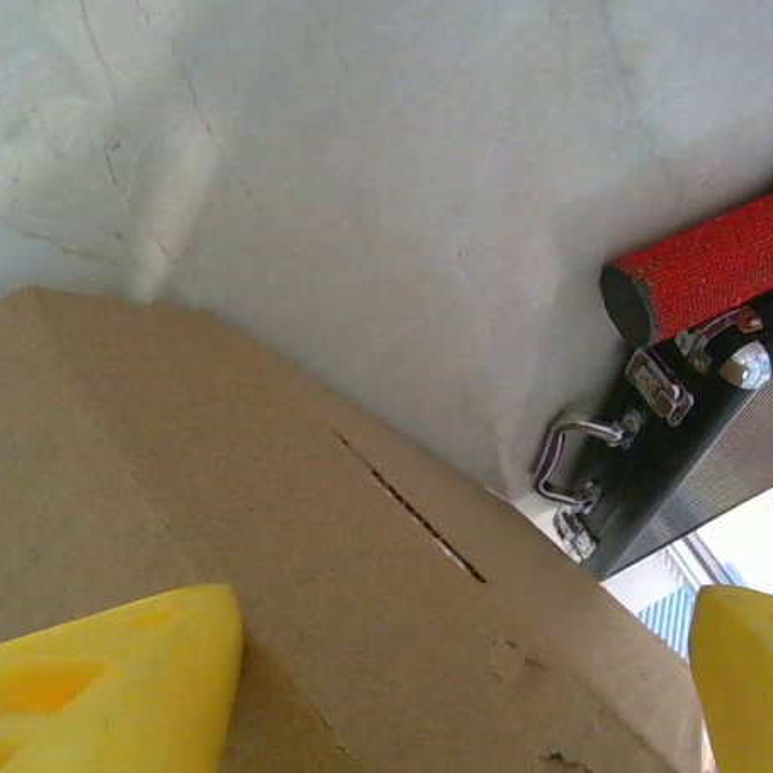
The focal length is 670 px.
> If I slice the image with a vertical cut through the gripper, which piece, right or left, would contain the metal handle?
right
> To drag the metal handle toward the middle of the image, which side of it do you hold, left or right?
left
